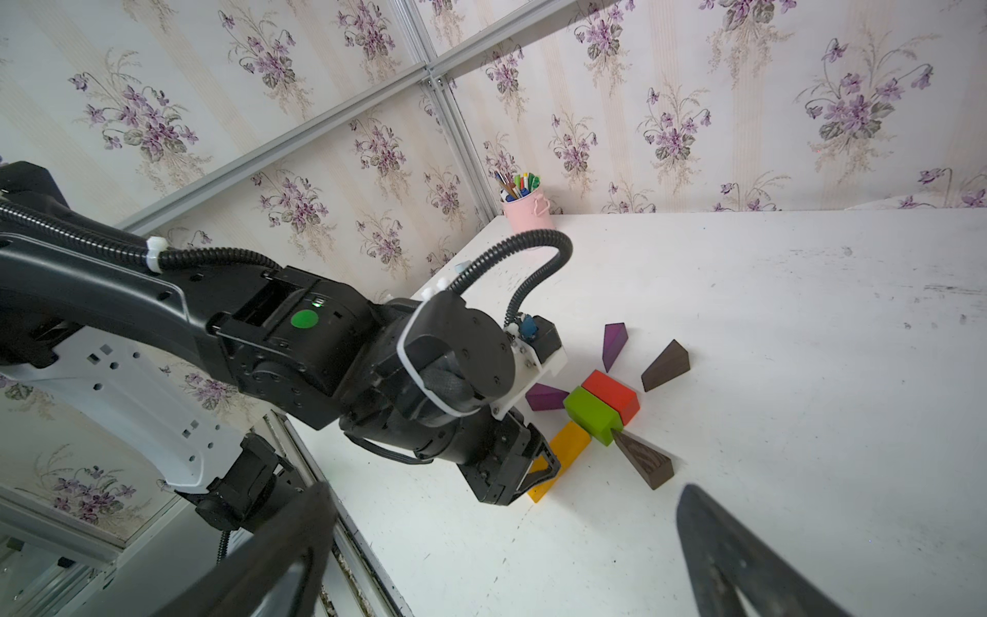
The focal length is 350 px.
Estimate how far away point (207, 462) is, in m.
0.373
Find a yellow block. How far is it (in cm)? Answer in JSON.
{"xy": [570, 442], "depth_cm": 39.5}
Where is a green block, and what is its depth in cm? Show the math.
Pixel: (591, 412)
Edge pixels: (568, 395), (612, 430)
Apparent span = sqrt((612 - 568)**2 + (430 - 395)**2) = 56 px
True span ~ 6.1 cm
Distance = focal length * true span / apparent span = 350 * 6.1 / 56 = 38.1 cm
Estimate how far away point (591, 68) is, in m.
0.643
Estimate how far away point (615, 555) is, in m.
0.312
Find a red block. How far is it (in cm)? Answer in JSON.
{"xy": [601, 384], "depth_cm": 41.4}
